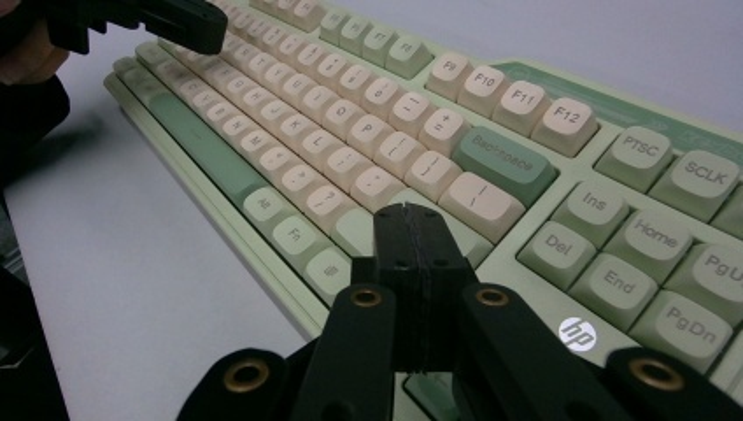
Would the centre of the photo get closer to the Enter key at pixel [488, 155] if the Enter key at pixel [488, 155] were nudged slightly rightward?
no
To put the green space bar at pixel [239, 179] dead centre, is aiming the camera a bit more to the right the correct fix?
no
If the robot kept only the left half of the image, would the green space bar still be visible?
yes
